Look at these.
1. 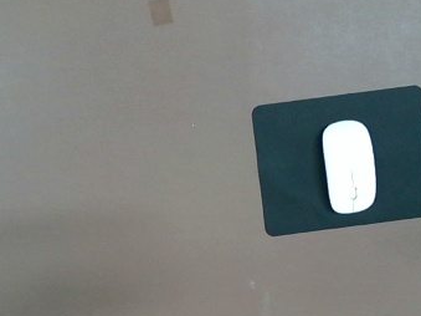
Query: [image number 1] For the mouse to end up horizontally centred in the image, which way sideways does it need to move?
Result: Left
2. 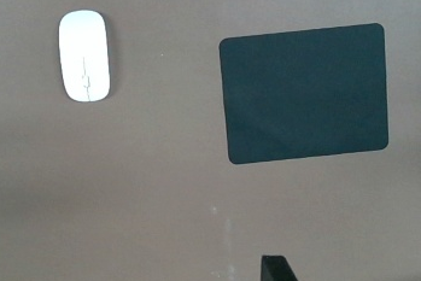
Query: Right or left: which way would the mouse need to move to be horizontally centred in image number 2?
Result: Right
